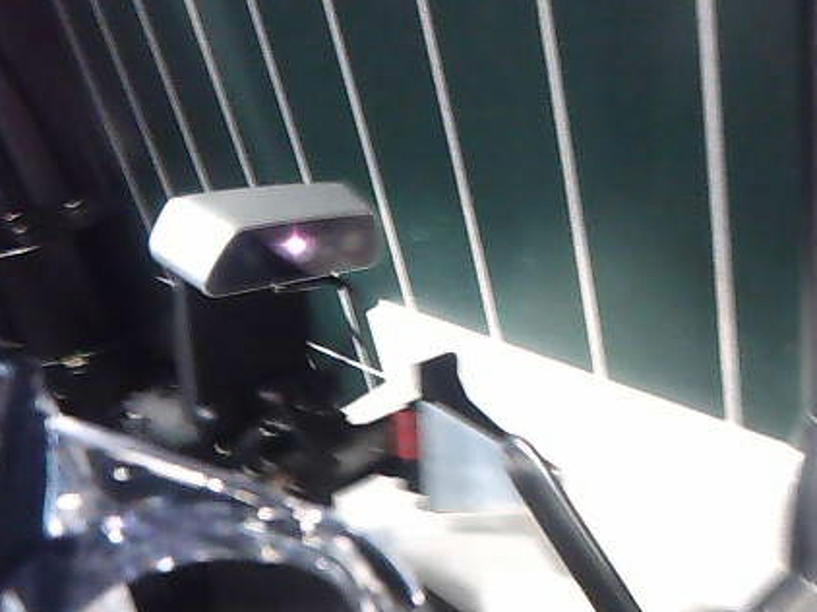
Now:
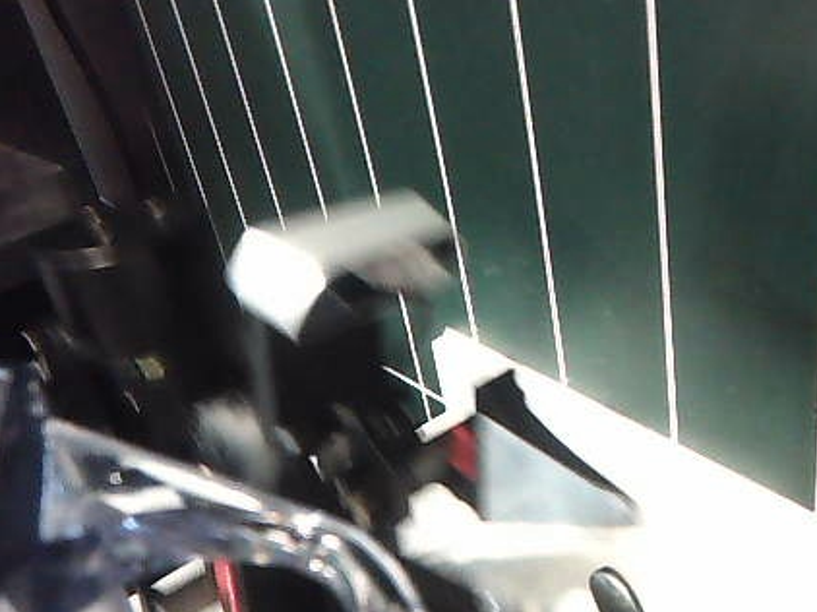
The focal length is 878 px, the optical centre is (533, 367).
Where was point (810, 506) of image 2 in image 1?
[723, 417]
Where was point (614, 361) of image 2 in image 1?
[539, 308]
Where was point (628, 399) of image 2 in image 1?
[555, 344]
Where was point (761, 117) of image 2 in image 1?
[645, 48]
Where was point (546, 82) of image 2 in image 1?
[453, 43]
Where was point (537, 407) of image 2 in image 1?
[471, 370]
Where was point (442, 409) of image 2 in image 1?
[385, 387]
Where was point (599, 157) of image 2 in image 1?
[507, 109]
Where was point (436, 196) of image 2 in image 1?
[362, 171]
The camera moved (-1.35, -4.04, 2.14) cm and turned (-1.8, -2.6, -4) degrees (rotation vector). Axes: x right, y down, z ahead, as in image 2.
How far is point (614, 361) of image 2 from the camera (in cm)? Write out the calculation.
Match in image 1: (539, 308)
Lens distortion: small
Corrected for the turn = (539, 308) rotated by (1.8, 2.6, 4) degrees = (584, 282)
Disparity in y = 282 - 361 = -79 px
Pixels from centre = 282 - 367 = -85 px
Depth = (focal length * move down - pixels from centre * move ahead) / disparity = (878 * (-4.04) - (-85) * 2.14) / (-79) = (-3547.12 - (-181.9)) / (-79) = -3365.22 / (-79) = 42.6 cm
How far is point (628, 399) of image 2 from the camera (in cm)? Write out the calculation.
Match in image 1: (555, 344)
Lens distortion: small
Corrected for the turn = (555, 344) rotated by (1.8, 2.6, 4) degrees = (597, 319)
Disparity in y = 319 - 399 = -80 px
Pixels from centre = 319 - 367 = -48 px
Depth = (focal length * move down - pixels from centre * move ahead) / disparity = (878 * (-4.04) - (-48) * 2.14) / (-80) = (-3547.12 - (-102.72)) / (-80) = -3444.4 / (-80) = 43.1 cm
